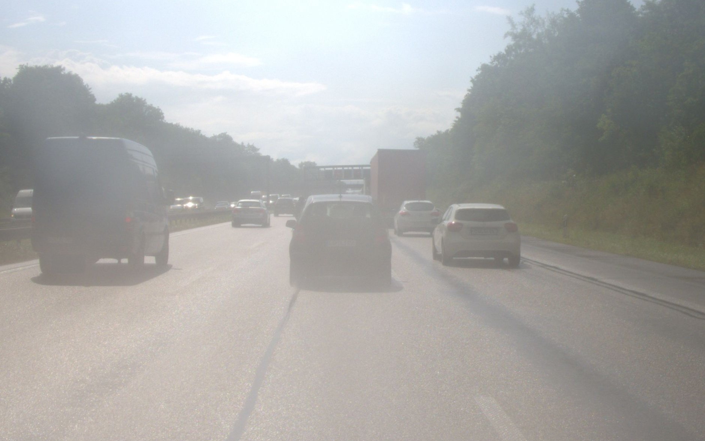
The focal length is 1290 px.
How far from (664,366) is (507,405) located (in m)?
2.66

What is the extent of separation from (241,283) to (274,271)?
3.71 metres

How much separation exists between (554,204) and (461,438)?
68.4 meters

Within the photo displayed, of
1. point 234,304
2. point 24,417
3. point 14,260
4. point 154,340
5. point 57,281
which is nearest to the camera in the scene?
point 24,417

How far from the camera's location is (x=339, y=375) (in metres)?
10.8

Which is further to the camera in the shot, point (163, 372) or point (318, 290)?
point (318, 290)

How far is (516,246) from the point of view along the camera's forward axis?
93.2ft

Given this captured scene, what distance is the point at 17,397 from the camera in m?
9.59

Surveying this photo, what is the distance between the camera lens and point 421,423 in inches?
340

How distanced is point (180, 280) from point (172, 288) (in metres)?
2.13

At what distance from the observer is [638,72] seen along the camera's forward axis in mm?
73051

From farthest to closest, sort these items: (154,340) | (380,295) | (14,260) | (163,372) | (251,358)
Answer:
(14,260) → (380,295) → (154,340) → (251,358) → (163,372)

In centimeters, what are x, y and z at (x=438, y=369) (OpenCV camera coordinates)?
(76, 131, 1140)

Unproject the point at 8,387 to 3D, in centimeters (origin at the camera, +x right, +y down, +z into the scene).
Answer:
(-271, 130, 1013)

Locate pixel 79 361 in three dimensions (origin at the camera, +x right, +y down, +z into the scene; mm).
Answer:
(-2485, 1269, 11697)

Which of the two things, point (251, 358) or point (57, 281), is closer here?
point (251, 358)

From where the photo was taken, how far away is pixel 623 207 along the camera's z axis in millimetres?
54732

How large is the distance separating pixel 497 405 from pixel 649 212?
42.6 meters

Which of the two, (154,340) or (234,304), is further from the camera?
(234,304)

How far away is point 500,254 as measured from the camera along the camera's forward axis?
28.6 m

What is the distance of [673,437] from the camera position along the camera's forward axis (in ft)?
27.1

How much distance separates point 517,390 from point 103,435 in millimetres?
3551

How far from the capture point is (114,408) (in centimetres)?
932
